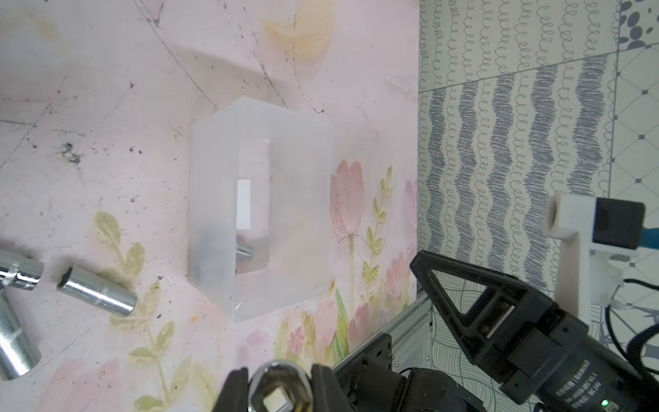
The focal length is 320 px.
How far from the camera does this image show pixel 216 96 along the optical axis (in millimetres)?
268

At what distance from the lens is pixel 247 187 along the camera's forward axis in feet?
0.981

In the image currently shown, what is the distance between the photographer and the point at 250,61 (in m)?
0.298

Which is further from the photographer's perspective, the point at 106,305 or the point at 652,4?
the point at 652,4

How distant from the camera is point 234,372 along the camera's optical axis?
3.30 inches

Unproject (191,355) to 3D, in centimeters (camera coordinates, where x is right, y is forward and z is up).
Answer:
(-12.1, 25.8, -12.2)

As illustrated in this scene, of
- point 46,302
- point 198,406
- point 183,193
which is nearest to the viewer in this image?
point 46,302

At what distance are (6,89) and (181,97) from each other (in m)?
0.110

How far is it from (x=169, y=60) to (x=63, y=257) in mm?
154

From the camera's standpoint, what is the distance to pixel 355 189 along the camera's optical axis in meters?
0.464

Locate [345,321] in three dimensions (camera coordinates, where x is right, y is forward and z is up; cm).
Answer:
(1.9, 46.0, -15.4)

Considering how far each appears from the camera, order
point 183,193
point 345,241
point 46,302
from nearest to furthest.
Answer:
point 46,302
point 183,193
point 345,241

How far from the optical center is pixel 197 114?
253 mm

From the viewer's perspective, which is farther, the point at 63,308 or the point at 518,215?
the point at 518,215

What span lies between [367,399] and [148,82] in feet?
1.412

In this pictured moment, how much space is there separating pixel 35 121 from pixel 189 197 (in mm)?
112

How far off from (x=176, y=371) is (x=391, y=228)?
40.2 centimetres

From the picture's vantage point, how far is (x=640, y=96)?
1.753ft

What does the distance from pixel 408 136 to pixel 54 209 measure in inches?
21.36

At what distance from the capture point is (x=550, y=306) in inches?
9.66

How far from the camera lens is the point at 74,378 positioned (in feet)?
0.610

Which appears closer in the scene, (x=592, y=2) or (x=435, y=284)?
(x=435, y=284)

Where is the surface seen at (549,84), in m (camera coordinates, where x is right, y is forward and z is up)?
(0.354, 0.590, 0.188)
